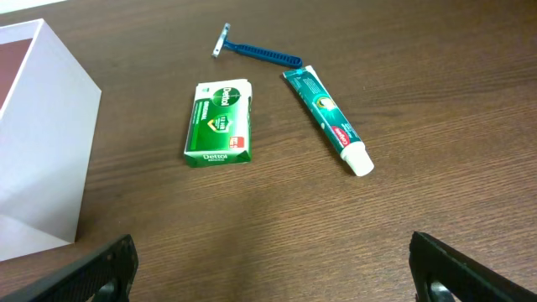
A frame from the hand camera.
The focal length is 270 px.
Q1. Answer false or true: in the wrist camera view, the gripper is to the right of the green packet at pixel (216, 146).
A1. true

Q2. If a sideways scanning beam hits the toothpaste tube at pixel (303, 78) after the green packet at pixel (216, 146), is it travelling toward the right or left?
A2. right

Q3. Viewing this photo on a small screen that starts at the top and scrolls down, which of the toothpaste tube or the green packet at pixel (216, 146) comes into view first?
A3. the toothpaste tube

